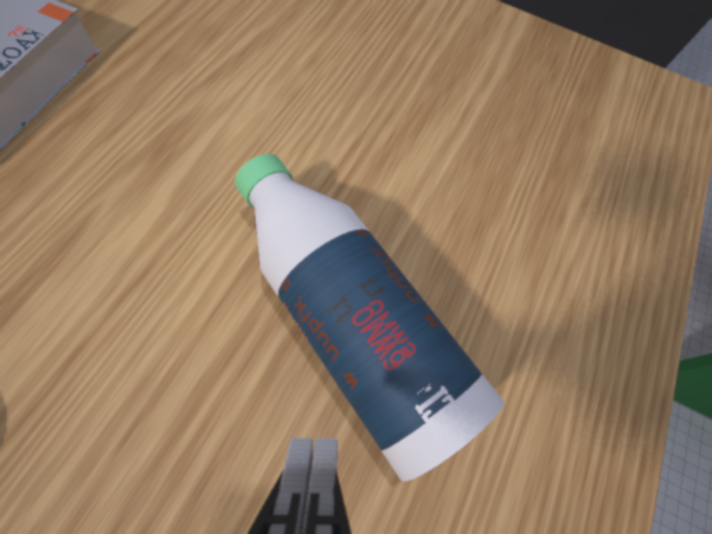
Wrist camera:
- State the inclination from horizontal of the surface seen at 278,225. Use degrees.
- About 38 deg.
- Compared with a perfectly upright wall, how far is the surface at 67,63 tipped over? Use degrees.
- About 0 deg.
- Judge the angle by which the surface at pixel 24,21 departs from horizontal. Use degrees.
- About 0 deg.
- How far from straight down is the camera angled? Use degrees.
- About 24 deg.
